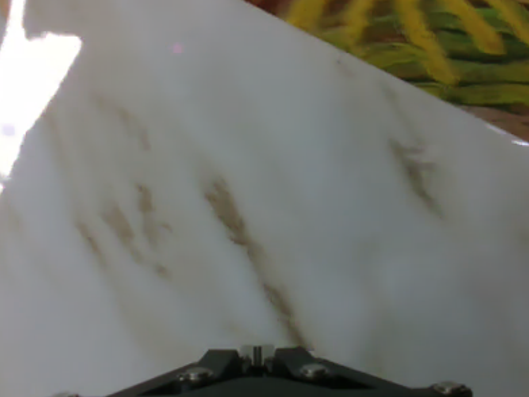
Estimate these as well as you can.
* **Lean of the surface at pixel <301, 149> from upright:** 90°
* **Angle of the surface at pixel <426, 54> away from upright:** 89°
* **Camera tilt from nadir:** 12°
